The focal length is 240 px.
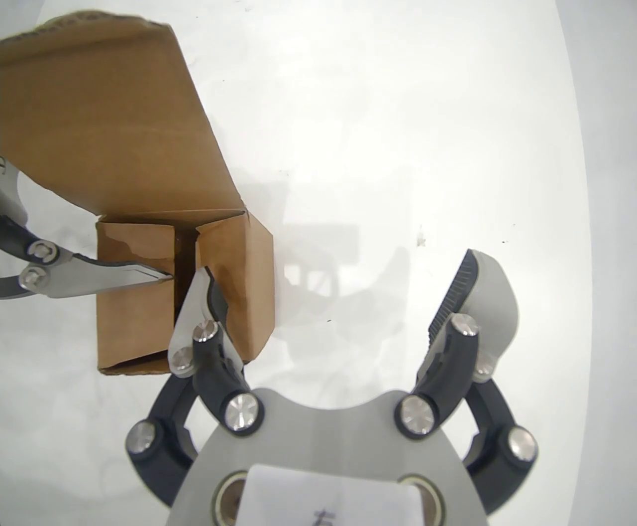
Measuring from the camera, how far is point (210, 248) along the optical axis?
126 millimetres

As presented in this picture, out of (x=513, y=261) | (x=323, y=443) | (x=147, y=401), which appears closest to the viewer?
(x=323, y=443)

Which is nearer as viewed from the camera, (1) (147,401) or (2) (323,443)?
(2) (323,443)

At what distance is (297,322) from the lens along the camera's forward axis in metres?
0.198

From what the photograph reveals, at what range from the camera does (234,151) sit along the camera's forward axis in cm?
20.5

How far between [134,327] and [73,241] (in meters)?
0.154

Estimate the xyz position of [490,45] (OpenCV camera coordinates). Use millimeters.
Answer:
(172, -210, 231)

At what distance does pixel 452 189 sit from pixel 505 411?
19.1cm

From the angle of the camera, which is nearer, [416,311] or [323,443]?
[323,443]

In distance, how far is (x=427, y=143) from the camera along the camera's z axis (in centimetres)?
21.8

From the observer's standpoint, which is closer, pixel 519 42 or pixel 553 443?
pixel 553 443

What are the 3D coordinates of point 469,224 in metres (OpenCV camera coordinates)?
(0.131, -0.021, 0.214)

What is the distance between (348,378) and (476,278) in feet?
0.520

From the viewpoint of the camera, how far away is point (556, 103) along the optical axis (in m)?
0.231

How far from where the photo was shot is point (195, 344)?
73 mm

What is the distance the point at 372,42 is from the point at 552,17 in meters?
0.231

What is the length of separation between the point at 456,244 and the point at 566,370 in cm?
16.7

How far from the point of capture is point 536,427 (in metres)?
0.203

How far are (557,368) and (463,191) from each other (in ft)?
0.627

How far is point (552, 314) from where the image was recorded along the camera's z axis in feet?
0.698

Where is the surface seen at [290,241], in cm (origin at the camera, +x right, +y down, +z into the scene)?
(-2.8, -0.6, 20.3)

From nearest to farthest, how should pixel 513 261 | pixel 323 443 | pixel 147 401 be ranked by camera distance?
pixel 323 443
pixel 147 401
pixel 513 261

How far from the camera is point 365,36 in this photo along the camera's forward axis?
0.728ft
